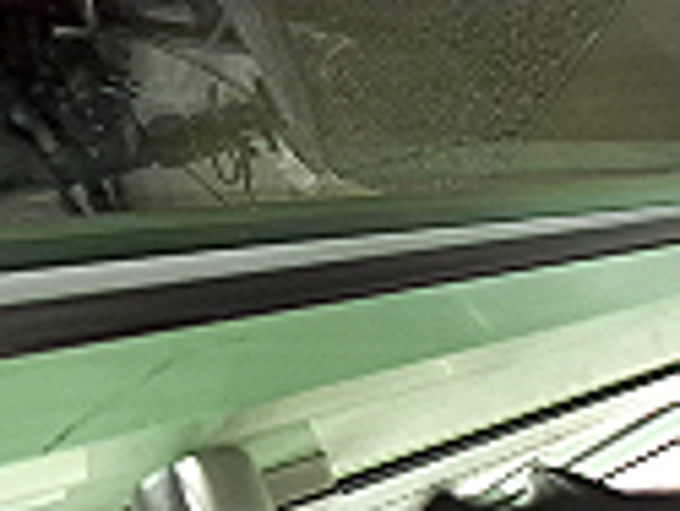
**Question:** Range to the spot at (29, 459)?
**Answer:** 0.168 meters

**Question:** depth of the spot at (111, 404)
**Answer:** 0.176 meters

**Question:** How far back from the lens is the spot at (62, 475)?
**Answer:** 0.186 meters

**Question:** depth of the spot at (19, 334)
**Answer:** 0.164 meters

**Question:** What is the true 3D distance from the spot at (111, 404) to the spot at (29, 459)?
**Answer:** 0.033 meters

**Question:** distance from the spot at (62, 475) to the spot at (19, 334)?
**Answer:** 0.063 meters

